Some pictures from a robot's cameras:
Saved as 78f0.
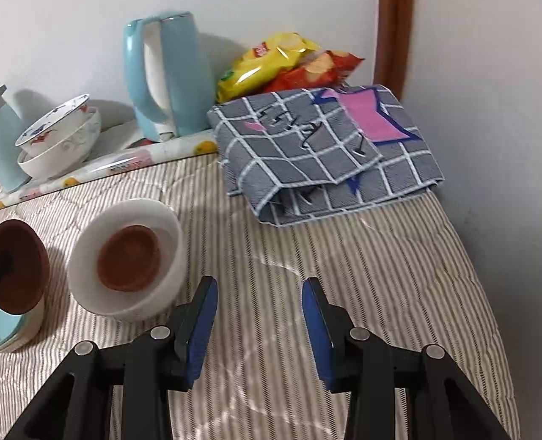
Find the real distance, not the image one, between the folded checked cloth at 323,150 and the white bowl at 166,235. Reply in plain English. Around 201 mm.
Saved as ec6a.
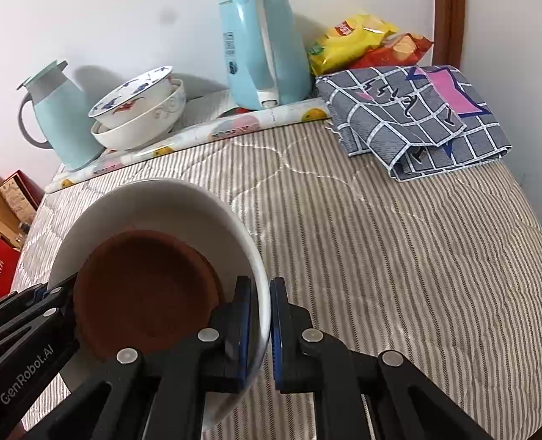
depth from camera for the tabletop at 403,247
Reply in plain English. Estimated at 244 mm.
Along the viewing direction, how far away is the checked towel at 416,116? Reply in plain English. About 301 mm.
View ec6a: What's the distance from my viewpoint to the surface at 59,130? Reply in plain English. Roughly 370 mm.
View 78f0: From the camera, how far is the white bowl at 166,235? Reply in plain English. The white bowl at 166,235 sits about 233 mm away.
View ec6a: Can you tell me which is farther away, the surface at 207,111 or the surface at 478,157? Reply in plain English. Probably the surface at 207,111.
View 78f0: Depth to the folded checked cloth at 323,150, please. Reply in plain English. It's about 301 mm away.
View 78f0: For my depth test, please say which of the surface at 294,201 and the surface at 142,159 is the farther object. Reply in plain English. The surface at 142,159 sits farther back.
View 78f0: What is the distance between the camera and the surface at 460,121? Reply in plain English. I'd say 325 mm.
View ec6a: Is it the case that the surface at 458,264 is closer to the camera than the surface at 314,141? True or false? true
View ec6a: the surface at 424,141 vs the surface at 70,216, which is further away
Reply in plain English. The surface at 70,216 sits farther back.
